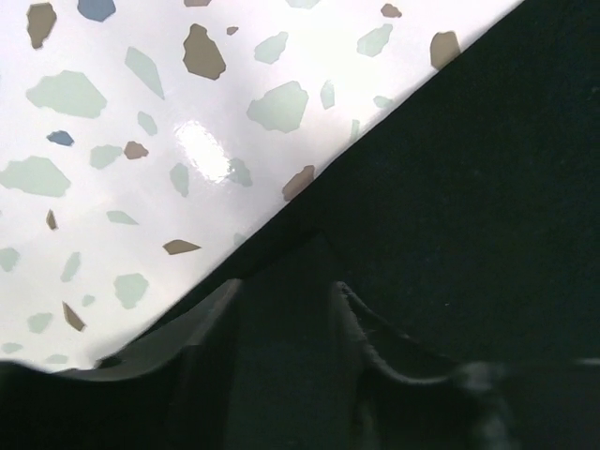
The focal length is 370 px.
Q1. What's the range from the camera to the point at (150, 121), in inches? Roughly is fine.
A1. 7 in or so.

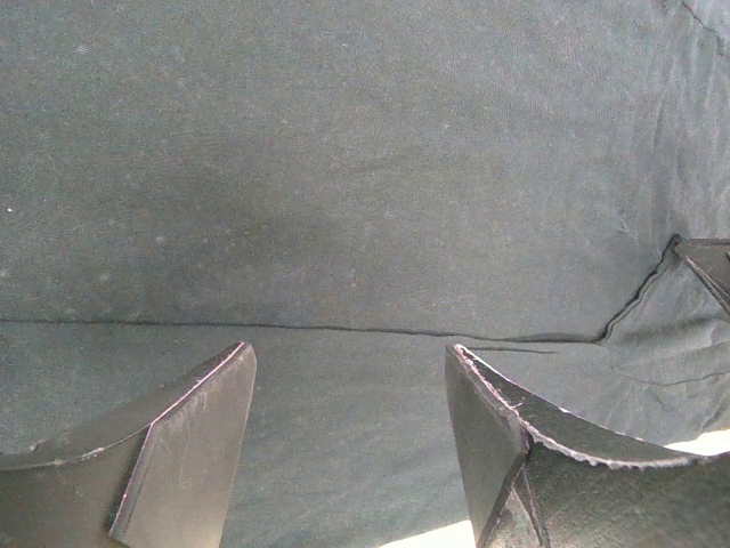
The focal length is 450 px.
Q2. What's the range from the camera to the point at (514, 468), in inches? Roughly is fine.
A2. 3 in or so.

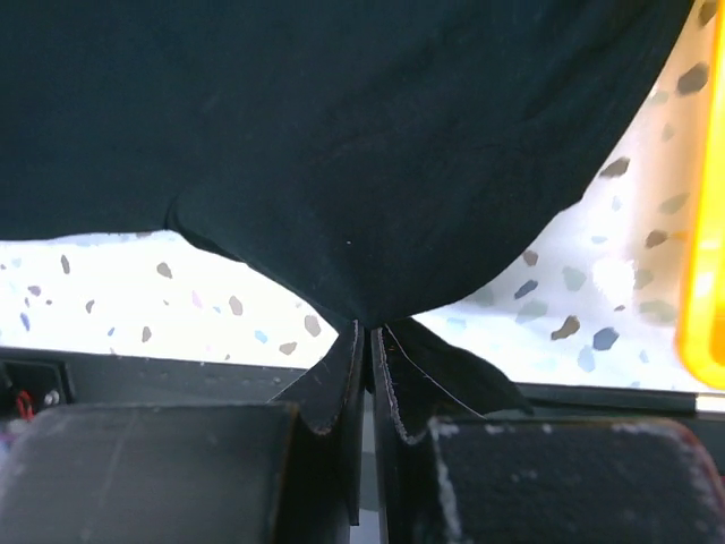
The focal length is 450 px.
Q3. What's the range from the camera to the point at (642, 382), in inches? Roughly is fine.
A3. 10 in or so.

